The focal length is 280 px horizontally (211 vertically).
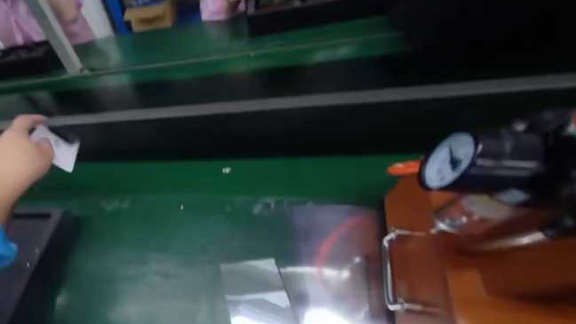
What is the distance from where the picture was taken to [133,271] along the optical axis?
0.313 meters

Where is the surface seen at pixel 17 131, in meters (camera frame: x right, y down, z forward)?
(-0.310, -0.064, 0.276)

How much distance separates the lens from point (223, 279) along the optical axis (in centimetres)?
32.9

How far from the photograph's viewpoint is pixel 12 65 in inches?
32.13

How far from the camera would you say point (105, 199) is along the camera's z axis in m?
0.431

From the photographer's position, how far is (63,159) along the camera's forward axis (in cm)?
34.2

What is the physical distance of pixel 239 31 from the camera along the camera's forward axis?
110.9 cm

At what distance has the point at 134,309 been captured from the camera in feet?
0.895

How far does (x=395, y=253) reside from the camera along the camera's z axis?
0.365 metres

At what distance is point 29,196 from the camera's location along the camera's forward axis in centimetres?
41.2
